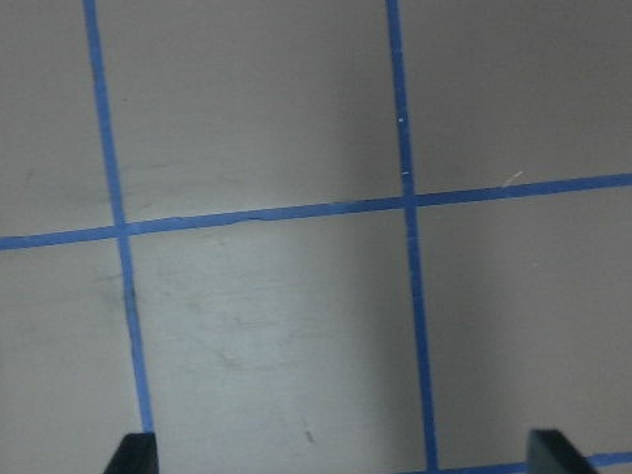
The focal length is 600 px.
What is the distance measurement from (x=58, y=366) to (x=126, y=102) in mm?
232

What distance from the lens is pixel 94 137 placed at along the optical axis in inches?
19.16

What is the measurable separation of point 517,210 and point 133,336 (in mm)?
336

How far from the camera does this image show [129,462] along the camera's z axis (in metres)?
0.129

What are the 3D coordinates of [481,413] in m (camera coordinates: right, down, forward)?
(0.140, 0.149, 0.521)

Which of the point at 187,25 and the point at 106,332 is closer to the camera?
the point at 187,25

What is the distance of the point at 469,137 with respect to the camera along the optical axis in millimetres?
491

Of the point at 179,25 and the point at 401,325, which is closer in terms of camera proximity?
the point at 179,25

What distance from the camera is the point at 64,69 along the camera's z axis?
1.572 ft

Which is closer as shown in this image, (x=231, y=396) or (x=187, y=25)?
(x=187, y=25)

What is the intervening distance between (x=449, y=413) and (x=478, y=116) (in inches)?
9.80

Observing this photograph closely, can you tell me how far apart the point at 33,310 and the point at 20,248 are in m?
0.053

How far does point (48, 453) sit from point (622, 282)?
50.8 cm

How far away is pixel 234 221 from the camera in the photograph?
0.497 m

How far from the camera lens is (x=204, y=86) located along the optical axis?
483 mm

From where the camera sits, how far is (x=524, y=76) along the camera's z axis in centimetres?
48.5

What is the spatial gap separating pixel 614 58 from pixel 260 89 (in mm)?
282

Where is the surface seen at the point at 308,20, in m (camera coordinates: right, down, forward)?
(-0.006, -0.172, 0.477)

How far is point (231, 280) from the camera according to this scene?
1.653ft

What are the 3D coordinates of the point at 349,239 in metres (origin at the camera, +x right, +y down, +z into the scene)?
(0.027, 0.002, 0.500)

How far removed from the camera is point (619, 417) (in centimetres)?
52.3
